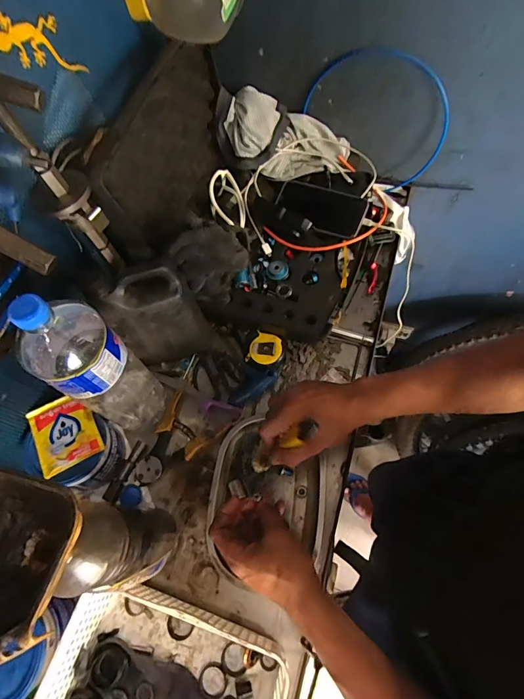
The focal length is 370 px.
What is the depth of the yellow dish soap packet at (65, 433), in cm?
49.2
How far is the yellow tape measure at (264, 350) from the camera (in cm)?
61.3
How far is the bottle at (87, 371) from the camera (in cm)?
46.5
